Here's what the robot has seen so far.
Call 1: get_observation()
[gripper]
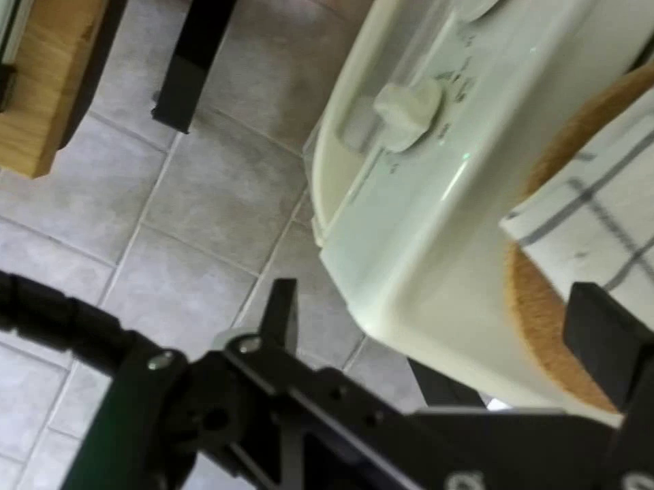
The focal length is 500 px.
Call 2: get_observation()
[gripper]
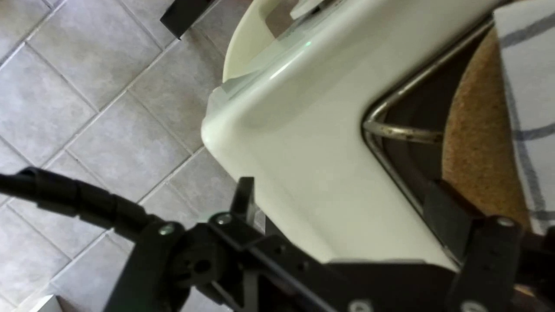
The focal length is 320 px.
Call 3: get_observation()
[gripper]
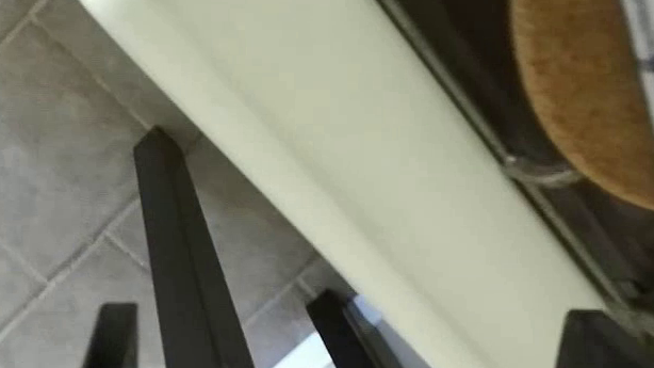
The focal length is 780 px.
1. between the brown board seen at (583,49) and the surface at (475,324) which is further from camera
surface at (475,324)
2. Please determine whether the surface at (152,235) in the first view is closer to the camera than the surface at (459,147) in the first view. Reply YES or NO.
NO
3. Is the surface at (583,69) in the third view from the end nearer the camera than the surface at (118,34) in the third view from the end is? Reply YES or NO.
YES
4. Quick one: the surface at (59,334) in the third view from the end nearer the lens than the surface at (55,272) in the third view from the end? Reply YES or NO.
YES
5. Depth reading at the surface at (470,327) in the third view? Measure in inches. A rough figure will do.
13
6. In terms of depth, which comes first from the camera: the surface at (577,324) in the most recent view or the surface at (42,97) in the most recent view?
surface at (577,324) in the most recent view
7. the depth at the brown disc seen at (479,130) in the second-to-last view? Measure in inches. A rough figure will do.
6
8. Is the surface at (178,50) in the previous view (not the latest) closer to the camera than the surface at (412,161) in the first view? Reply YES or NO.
NO
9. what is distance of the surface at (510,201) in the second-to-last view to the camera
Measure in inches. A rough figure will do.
7
